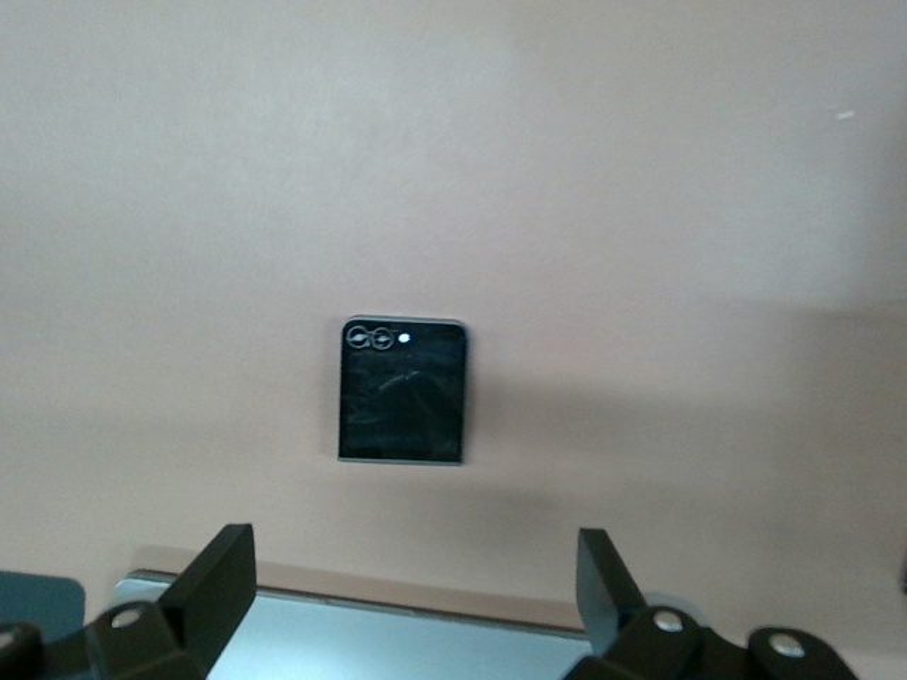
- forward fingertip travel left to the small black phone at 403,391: 16 cm
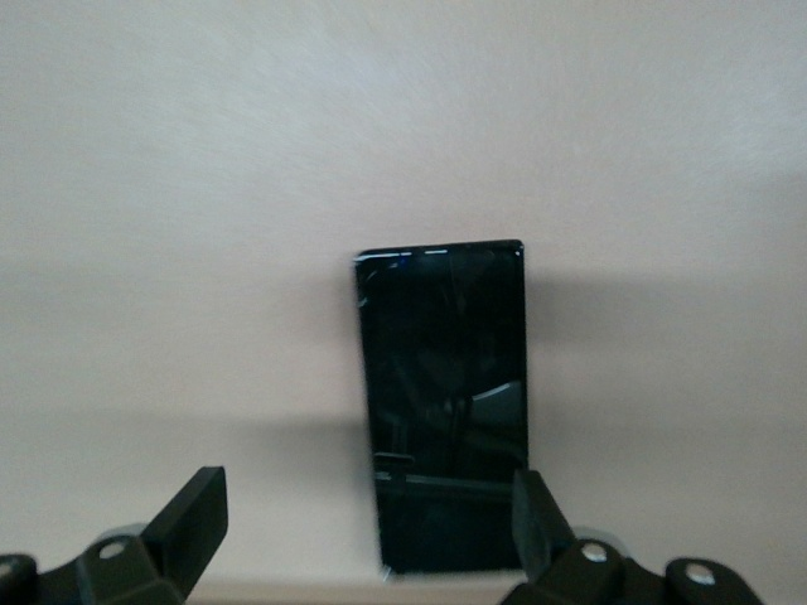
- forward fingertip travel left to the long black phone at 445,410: 5 cm
